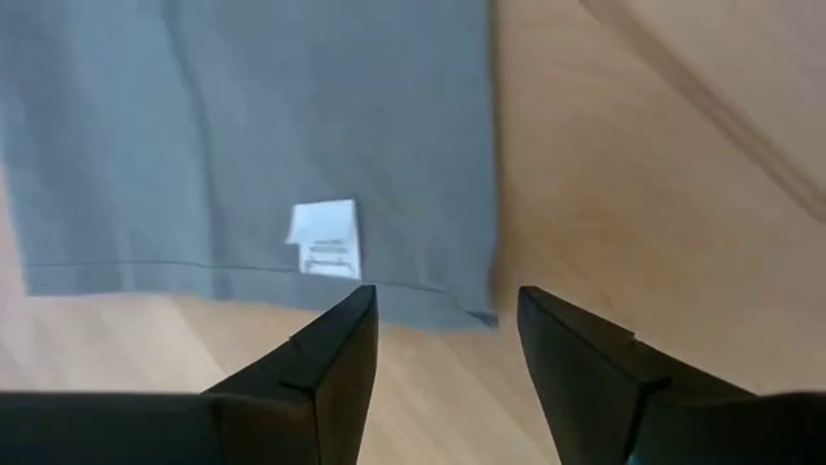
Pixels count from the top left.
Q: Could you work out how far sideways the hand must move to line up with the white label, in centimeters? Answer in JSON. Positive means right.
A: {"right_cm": -4.2}
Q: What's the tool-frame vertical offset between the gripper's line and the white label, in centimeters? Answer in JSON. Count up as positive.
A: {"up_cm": 0.5}
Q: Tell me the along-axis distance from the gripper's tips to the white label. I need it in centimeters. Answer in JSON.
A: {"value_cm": 3.9}
